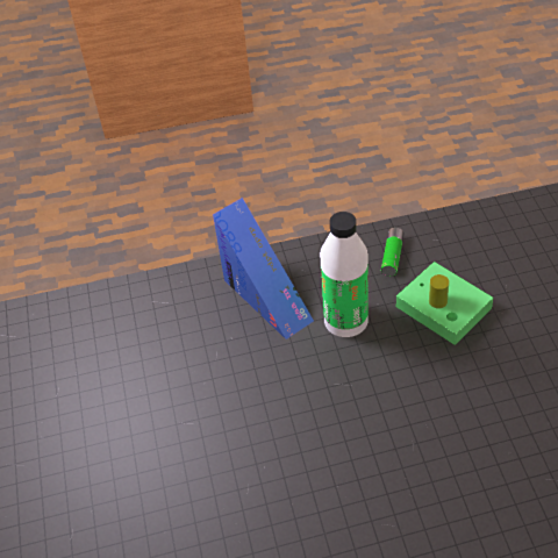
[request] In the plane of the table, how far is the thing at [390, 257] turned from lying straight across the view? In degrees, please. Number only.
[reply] 78
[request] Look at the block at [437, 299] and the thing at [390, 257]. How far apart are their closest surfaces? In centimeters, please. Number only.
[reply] 3.1
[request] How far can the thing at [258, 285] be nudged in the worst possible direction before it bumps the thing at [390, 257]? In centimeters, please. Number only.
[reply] 11.4
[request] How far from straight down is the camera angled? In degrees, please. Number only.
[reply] 42
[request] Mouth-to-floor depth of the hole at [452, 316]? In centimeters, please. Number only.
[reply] 0.9
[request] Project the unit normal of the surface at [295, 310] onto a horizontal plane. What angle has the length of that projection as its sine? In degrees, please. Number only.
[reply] 43
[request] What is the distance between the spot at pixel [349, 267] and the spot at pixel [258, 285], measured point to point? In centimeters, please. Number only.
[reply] 14.0
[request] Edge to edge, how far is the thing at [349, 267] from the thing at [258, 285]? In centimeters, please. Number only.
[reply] 1.3
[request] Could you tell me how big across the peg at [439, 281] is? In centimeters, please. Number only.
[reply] 2.4
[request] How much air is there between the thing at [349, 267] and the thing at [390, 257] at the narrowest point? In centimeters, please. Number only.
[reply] 5.9
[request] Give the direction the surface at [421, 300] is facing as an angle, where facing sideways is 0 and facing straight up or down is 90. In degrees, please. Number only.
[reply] 90
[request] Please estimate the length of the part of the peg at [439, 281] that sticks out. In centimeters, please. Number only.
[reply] 3.7
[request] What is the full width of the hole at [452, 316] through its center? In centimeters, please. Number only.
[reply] 1.4
